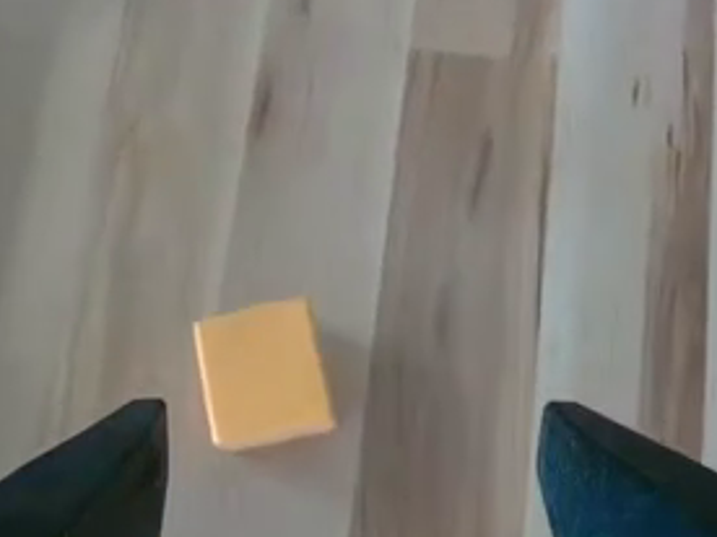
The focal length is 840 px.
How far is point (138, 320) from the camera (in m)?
0.232
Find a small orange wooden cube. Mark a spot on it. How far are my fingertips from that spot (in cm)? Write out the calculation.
Where the fingertips would meet: pixel (370, 445), depth ≈ 11.0 cm
Small orange wooden cube: pixel (261, 351), depth ≈ 19.9 cm
Ahead = object depth - fingertip depth = 19.9 - 11.0 = 8.9 cm
Right of the fingertips ≈ -1.7 cm
Down from the fingertips ≈ -0.7 cm
Total distance = √(ahead² + right² + down²) = √(8.9² + (-1.7)² + (-0.7)²) = 9.1 cm
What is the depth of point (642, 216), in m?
0.229
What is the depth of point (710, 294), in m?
0.222
